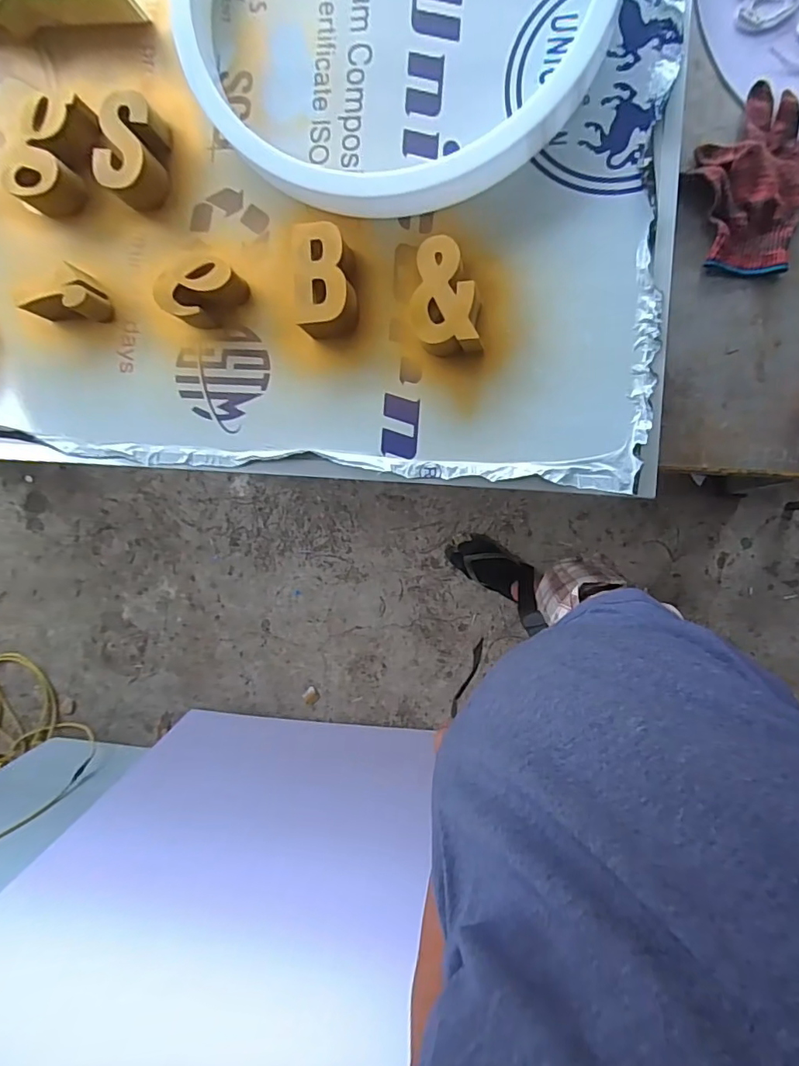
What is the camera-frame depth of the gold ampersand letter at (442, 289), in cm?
57.1
